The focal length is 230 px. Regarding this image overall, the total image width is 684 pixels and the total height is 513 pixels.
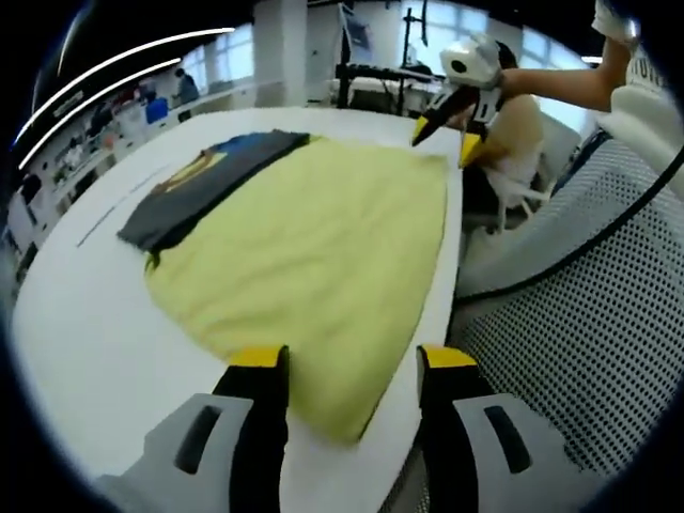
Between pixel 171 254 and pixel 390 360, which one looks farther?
pixel 171 254

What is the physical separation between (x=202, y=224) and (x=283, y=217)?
9.3 centimetres

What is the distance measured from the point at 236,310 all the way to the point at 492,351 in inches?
6.64

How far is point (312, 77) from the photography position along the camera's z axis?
365.4cm

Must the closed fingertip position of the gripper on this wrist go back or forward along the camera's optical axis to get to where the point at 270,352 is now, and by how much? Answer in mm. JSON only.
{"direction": "back", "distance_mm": 32}

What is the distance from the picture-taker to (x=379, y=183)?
0.856ft

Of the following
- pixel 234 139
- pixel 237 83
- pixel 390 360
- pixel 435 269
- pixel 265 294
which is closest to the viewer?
pixel 390 360

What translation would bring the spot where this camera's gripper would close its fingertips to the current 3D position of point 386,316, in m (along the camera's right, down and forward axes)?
(0.025, -0.008, 0.020)

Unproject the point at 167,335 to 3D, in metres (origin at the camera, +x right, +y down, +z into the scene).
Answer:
(-0.140, 0.063, 0.121)

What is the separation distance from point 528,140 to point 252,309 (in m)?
0.983

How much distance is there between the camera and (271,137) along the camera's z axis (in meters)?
0.365

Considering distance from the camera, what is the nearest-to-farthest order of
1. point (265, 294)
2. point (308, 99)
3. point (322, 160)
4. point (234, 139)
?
1. point (265, 294)
2. point (322, 160)
3. point (234, 139)
4. point (308, 99)

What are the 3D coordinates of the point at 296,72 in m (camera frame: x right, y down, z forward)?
(-1.023, -3.339, 3.142)

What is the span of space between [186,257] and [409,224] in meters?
0.214

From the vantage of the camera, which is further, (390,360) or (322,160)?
(322,160)

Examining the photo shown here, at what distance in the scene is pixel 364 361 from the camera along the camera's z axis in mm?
123

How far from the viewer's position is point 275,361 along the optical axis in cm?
8.4

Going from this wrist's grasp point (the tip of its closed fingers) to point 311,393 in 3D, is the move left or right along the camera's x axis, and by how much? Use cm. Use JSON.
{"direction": "left", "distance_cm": 2.0}

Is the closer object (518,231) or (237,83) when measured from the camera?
(518,231)

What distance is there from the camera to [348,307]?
0.486ft

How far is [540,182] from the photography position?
694mm

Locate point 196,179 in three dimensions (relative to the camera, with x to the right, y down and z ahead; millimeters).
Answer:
(-240, -113, 277)

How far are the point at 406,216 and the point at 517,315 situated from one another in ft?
0.468

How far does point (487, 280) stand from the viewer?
0.481ft

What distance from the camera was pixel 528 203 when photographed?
2.766ft

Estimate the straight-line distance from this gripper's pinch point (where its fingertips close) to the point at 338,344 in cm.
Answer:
1.0

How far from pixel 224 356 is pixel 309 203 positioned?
6.51 inches
